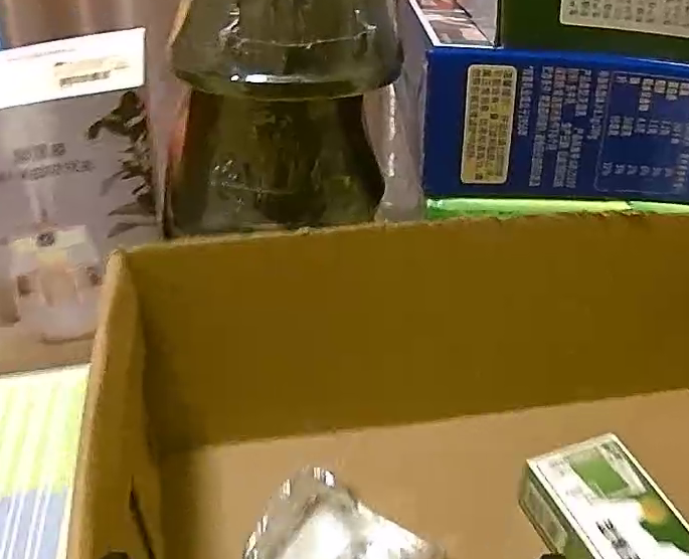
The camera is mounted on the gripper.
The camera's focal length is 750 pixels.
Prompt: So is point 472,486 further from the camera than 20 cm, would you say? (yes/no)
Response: Yes.

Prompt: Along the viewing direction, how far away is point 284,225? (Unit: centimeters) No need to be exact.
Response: 41 cm.

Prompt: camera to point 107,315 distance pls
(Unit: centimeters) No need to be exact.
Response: 29 cm.

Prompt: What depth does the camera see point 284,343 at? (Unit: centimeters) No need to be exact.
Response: 37 cm.

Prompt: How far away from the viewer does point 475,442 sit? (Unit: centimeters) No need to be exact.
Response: 40 cm.

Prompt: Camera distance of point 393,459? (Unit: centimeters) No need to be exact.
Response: 39 cm.

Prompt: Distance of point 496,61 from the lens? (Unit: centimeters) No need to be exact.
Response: 40 cm.

